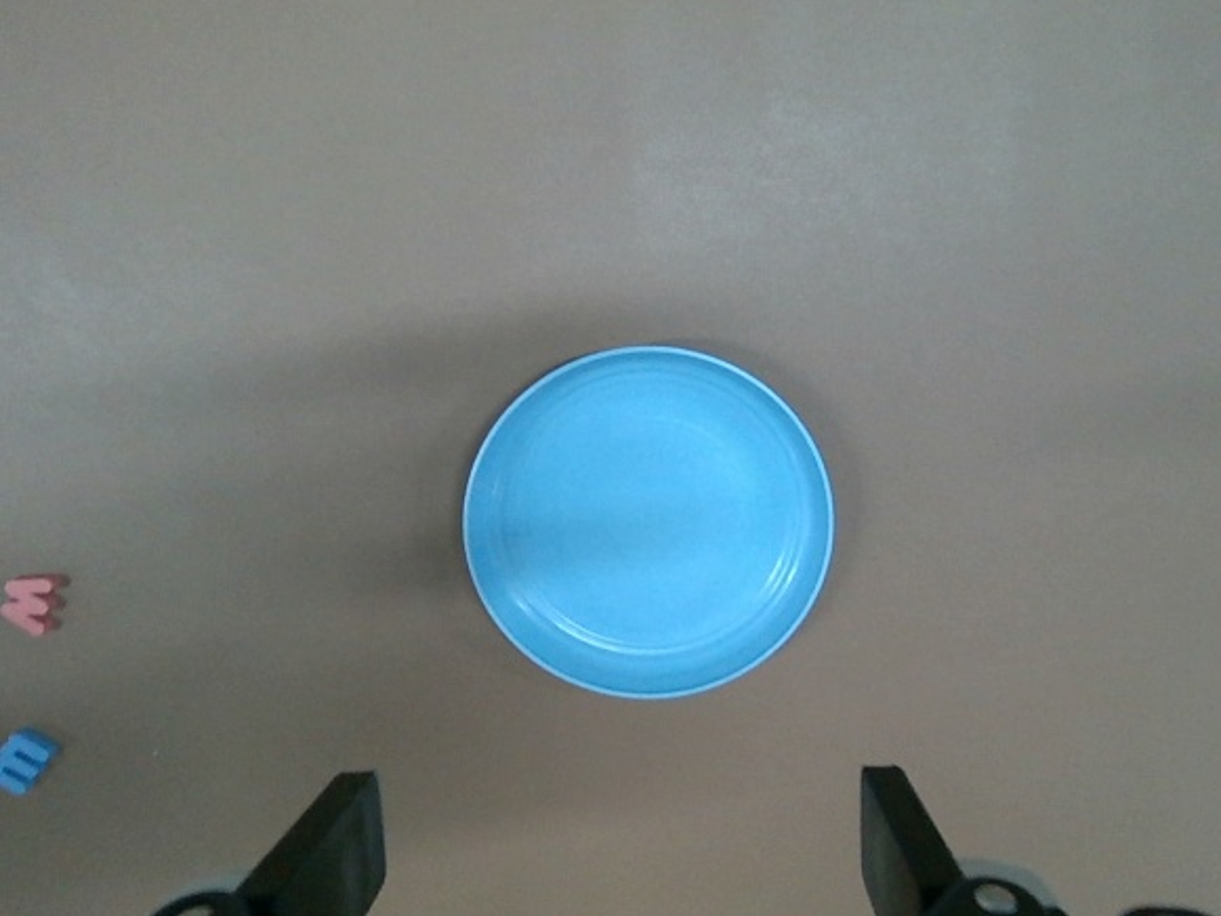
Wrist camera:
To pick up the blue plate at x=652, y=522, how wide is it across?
approx. 0.197 m
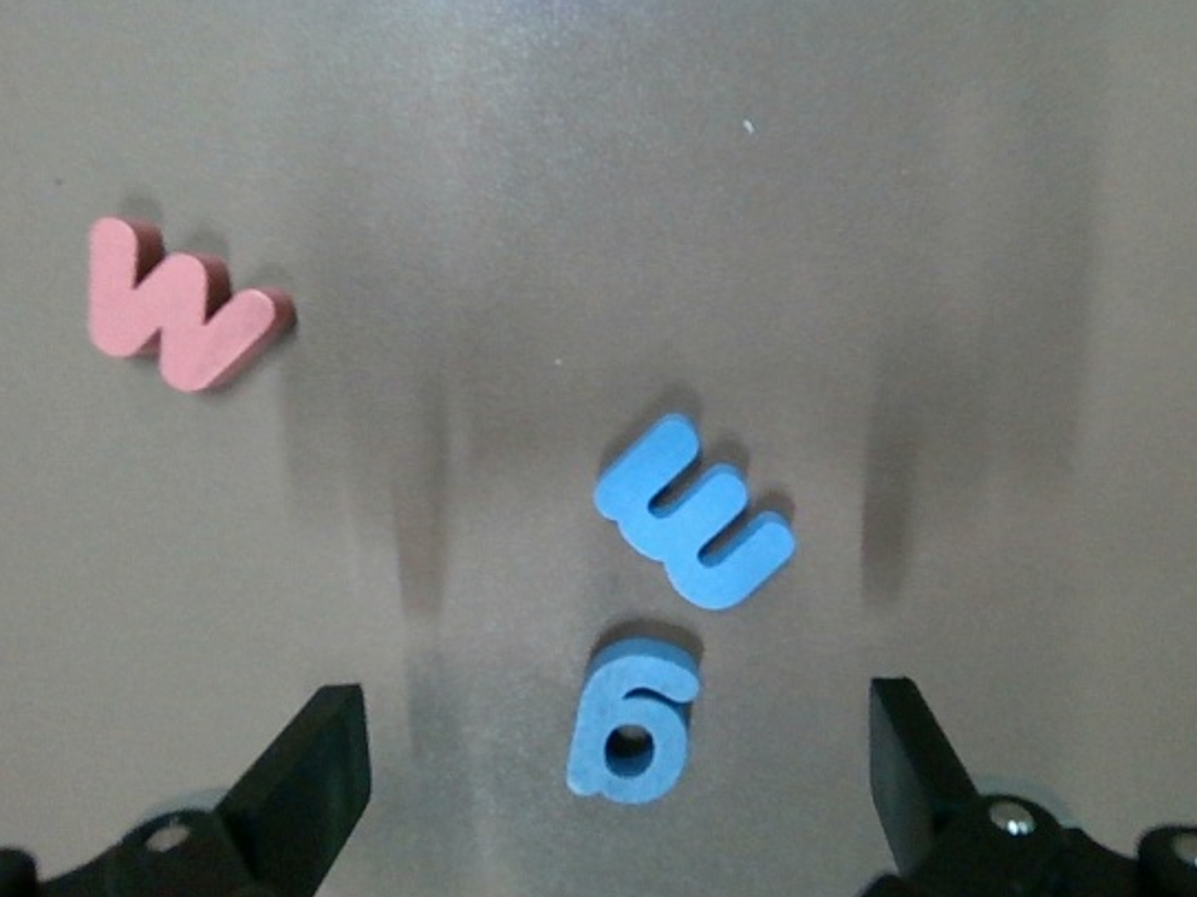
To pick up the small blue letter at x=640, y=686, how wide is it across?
approx. 0.022 m
